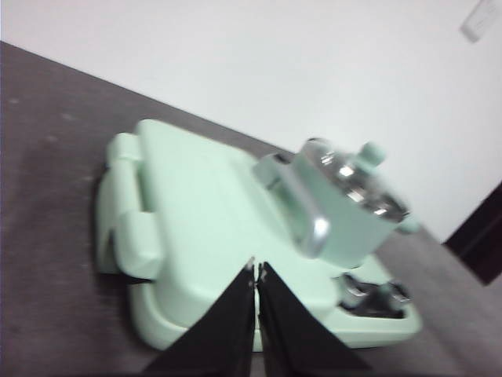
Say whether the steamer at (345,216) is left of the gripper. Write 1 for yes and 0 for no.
0
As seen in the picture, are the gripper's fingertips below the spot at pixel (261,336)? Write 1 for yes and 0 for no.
0.
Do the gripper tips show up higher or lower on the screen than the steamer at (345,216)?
In the picture, the gripper tips appear lower than the steamer at (345,216).
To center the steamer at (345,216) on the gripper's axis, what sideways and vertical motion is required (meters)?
The gripper should go 0.098m to the right and 0.097m down.
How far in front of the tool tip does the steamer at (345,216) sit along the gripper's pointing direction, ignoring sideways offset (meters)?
0.258m more.
